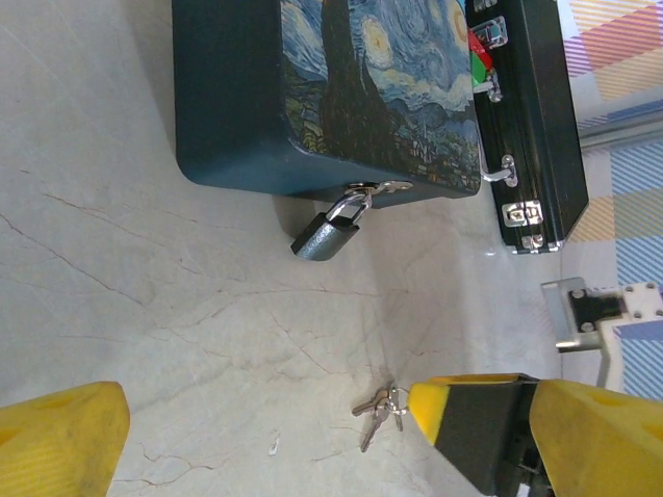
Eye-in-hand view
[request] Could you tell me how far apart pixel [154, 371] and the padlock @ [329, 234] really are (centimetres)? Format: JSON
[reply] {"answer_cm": 10.9}
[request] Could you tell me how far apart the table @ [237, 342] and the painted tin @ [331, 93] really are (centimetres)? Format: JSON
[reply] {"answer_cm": 12.6}
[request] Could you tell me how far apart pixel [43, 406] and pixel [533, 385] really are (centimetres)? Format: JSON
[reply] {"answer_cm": 21.6}
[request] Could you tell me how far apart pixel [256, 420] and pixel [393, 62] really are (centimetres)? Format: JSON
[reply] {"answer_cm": 18.9}
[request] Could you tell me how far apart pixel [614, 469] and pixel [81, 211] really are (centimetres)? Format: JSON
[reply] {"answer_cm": 17.6}
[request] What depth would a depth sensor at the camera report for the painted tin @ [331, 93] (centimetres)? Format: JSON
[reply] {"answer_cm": 15.7}
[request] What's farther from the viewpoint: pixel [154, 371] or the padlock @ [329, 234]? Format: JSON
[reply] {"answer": "padlock @ [329, 234]"}
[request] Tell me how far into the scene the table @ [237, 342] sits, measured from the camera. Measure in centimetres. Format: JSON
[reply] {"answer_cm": 20.3}
